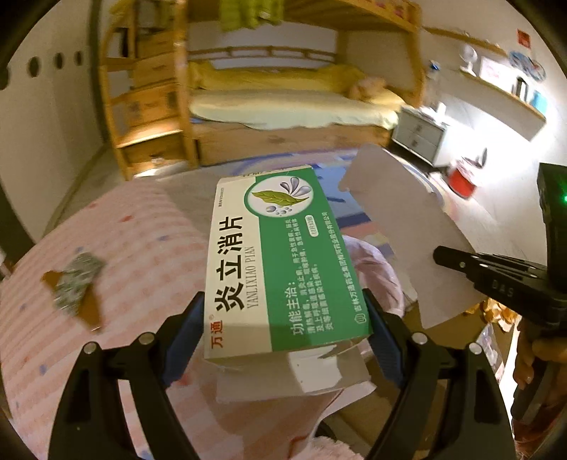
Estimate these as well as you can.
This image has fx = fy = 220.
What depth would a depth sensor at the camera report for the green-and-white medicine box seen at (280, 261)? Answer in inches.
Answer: 4.3
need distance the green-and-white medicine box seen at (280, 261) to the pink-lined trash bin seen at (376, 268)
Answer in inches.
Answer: 15.3
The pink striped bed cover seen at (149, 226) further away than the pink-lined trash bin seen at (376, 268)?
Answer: Nope
